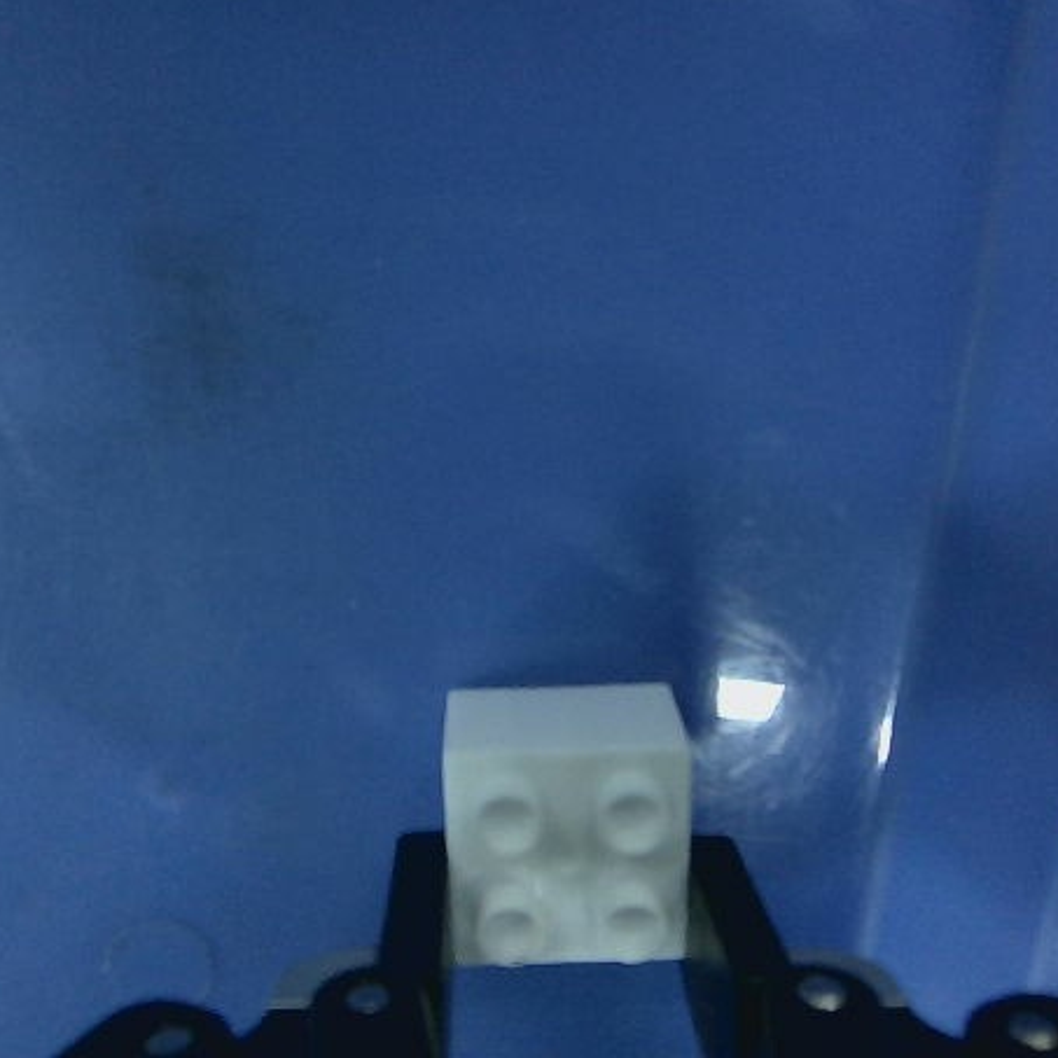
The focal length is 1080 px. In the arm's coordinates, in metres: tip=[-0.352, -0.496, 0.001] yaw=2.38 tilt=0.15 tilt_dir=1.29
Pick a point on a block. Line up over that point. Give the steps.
Block: at (566, 778)
Spot straight below the gripper: (575, 889)
Gap right in the image ≈ -0.004 m
Gap up in the image ≈ 0.027 m
Image right, in the arm's axes = (cos(yaw), sin(yaw)) = (cos(2.38), sin(2.38)) = (-0.724, 0.690)
Image up, in the arm's axes = (-sin(yaw), cos(yaw)) = (-0.690, -0.724)
Move = gap right × image right + gap up × image up = -0.004 × (-0.724, 0.690) + 0.027 × (-0.690, -0.724) = (-0.016, -0.022) m
Target = tip + move = (-0.352, -0.496) + (-0.016, -0.022) = (-0.368, -0.518) m
Distance to move = √((-0.016)² + (-0.022)²) = 0.027 m
Lined up already (within 0.02 m)? 0.027 ≥ 0.02, so no
